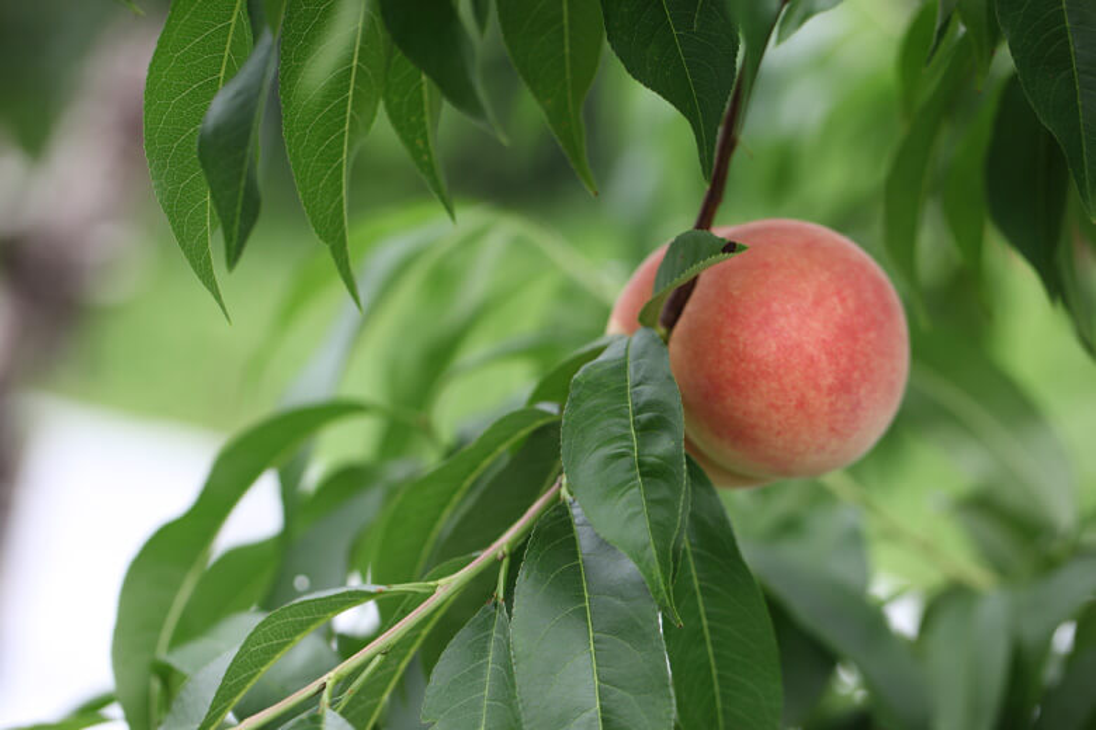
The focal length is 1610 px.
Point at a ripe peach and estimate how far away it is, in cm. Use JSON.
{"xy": [783, 354], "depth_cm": 41.4}
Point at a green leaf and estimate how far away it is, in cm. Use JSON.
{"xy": [630, 456], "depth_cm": 36.1}
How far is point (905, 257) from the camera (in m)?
0.498
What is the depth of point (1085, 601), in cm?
55.2
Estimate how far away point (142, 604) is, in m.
0.499
